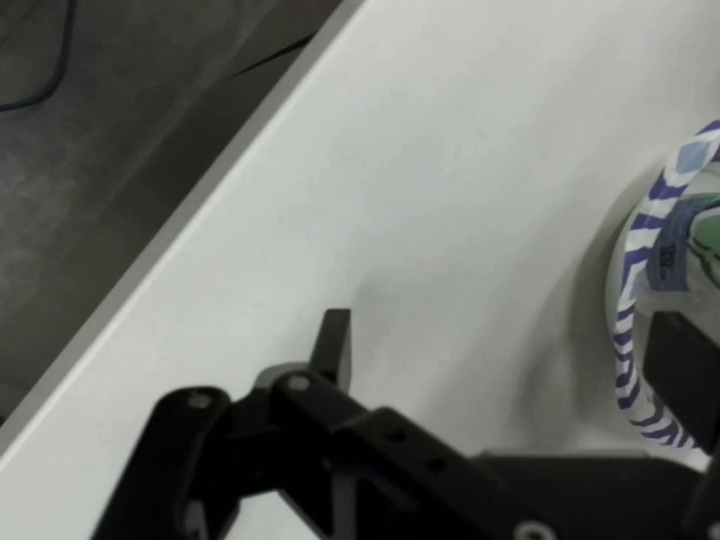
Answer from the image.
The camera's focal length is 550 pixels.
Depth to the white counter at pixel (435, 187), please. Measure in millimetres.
The z-distance from the camera to the white counter at pixel (435, 187) is 196 millimetres.
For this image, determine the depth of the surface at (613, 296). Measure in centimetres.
The surface at (613, 296) appears at a camera distance of 22 centimetres.
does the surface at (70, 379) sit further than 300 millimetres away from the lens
No
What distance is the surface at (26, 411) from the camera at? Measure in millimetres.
Relative to the camera, the surface at (26, 411) sits at a depth of 175 millimetres.
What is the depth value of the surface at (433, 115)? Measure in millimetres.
The distance from the camera to the surface at (433, 115) is 190 millimetres.
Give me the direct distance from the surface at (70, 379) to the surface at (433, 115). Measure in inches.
The distance from the surface at (70, 379) to the surface at (433, 115) is 6 inches.
